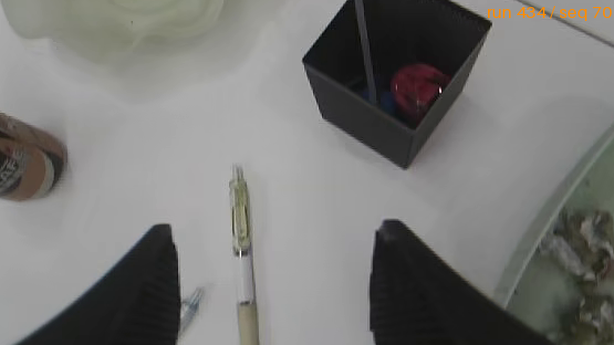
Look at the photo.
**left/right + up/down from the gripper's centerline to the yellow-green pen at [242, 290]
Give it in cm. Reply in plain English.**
Adjust 1.6 cm left and 18.0 cm down.

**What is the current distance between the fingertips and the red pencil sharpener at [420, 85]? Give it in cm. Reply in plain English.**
That's about 26.9 cm.

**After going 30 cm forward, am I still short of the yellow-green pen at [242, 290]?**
No.

